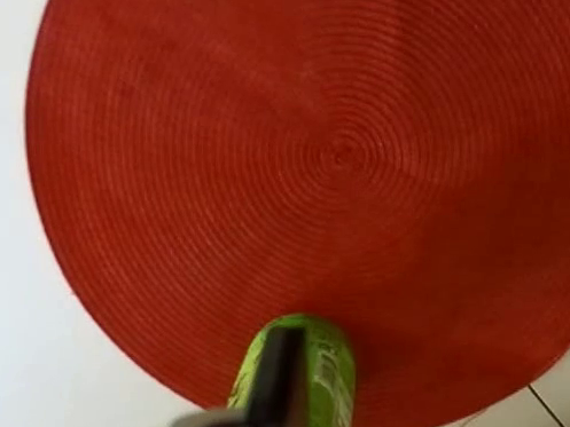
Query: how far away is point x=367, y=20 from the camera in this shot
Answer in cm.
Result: 47.9 cm.
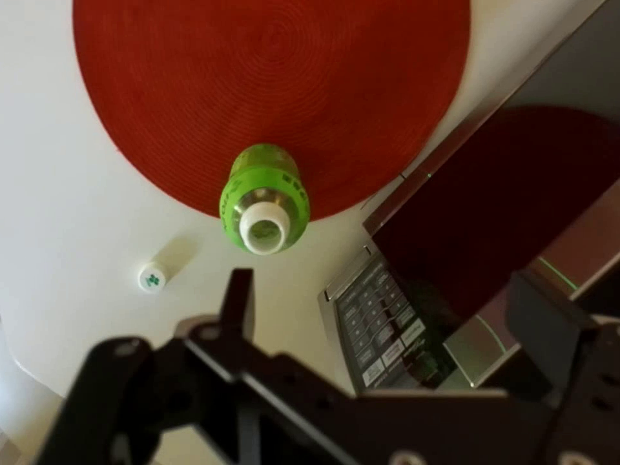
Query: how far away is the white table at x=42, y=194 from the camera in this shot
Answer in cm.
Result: 47.3 cm.
